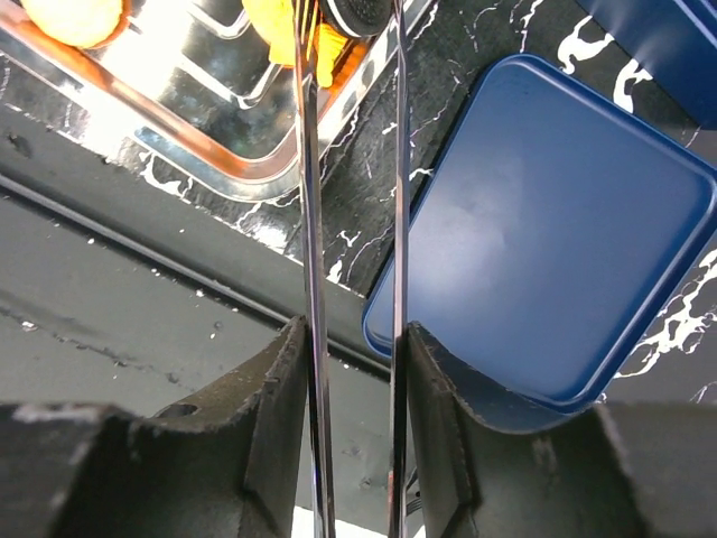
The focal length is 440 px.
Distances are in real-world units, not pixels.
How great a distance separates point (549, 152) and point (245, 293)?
0.20 metres

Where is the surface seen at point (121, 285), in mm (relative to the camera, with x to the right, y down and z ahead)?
(-134, 6, 242)

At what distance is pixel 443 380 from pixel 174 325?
0.679 ft

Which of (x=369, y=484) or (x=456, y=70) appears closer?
(x=456, y=70)

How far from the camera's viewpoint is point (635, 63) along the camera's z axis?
9.49 inches

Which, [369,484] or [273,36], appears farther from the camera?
[369,484]

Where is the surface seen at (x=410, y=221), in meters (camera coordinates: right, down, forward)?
(0.027, -0.030, 0.253)

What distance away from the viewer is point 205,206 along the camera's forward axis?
236 millimetres

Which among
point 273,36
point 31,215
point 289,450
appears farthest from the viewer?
point 31,215

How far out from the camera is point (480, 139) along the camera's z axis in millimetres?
243

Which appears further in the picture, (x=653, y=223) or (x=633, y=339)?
(x=633, y=339)

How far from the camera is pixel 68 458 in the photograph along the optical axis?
3.1 centimetres

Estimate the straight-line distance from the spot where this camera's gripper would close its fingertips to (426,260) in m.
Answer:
0.12

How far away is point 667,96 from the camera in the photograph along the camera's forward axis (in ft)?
0.82

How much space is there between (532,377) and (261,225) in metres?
0.21

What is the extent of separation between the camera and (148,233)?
0.25 m

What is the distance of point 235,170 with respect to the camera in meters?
0.23

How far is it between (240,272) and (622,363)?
265mm

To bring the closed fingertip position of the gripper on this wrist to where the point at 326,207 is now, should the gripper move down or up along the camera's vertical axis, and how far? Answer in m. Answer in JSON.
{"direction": "up", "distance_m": 0.056}

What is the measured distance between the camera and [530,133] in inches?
9.69

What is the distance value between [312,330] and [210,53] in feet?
0.51

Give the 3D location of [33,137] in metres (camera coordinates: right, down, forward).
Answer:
(-0.173, -0.071, 0.227)

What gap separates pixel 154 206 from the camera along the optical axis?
24.6 cm

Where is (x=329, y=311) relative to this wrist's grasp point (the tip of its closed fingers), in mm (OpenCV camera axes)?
(-19, 4, 123)

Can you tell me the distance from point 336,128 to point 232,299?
0.382 feet

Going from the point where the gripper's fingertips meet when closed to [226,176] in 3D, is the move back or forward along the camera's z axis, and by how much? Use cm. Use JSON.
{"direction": "forward", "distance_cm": 7.3}

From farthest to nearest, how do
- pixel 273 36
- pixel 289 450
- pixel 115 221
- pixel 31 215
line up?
pixel 115 221, pixel 31 215, pixel 273 36, pixel 289 450
